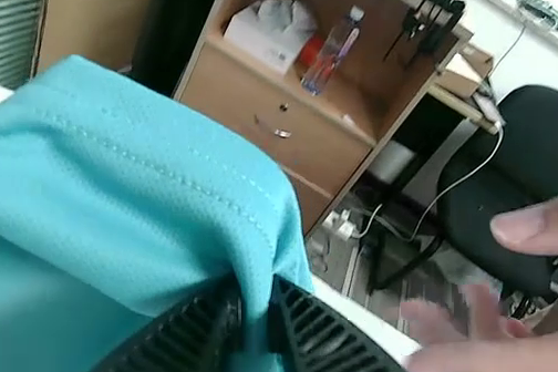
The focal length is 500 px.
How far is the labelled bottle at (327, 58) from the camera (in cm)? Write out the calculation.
Real size ~ 24.2 cm
Edges: (307, 90), (361, 9)
Size in the image = sqrt((361 - 307)**2 + (90 - 9)**2) = 97 px
Depth = focal length * real size / size in the image = 500 * 24.2 / 97 = 124.7 cm
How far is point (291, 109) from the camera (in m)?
1.30
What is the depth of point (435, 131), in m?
1.93
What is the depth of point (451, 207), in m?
1.63
